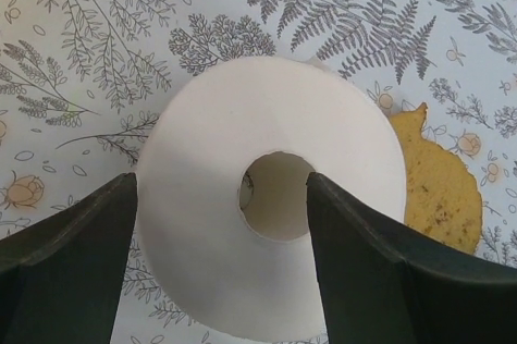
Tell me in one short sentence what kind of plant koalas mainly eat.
Koalas mainly eat eucalyptus leaves.
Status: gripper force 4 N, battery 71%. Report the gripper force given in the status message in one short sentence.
The gripper force is 4 N.
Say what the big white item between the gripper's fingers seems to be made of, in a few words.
Probably paper
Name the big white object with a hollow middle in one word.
Roll
How much do the fingers need to go left or right to get in line with the plain white paper towel roll at x=202, y=200, in centimetres?
0.6 left
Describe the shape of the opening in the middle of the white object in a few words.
Round, like a circle
Compute the depth of the plain white paper towel roll at x=202, y=200 in camera coordinates. Answer in centimetres. Leave out the unit.
15.5
